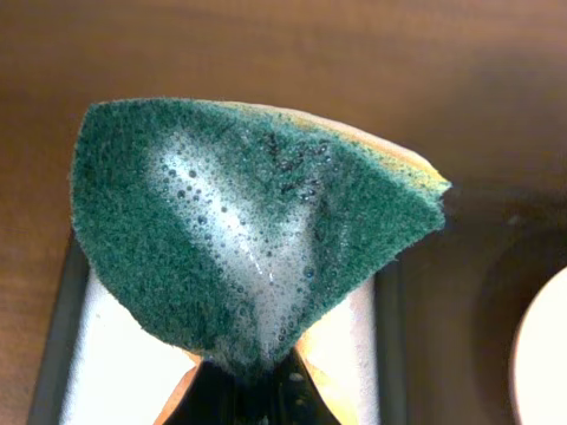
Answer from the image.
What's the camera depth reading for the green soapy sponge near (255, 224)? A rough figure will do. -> approximately 7 centimetres
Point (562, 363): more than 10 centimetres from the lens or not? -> yes
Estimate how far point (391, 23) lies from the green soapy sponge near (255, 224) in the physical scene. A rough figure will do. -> approximately 32 centimetres
